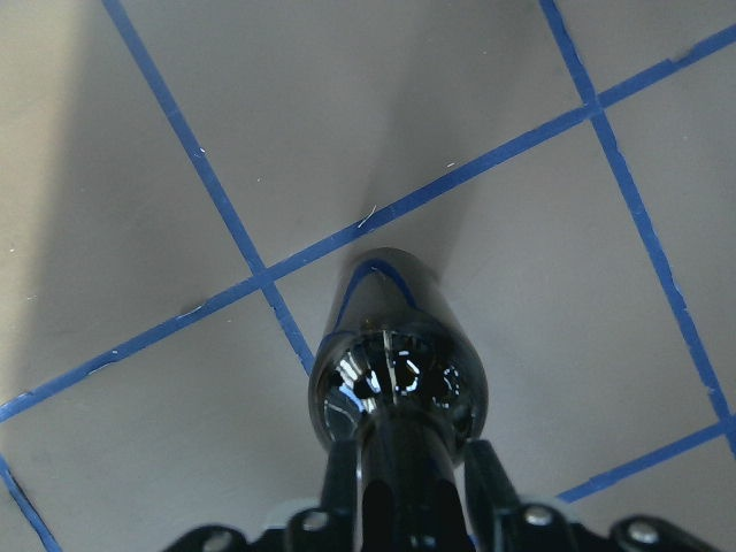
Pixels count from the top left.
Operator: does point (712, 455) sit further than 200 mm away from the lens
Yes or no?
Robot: yes
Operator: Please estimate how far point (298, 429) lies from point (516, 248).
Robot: 197 mm
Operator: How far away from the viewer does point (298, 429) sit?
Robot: 377 mm
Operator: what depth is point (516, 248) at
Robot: 353 mm
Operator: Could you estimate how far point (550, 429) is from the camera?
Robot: 373 mm
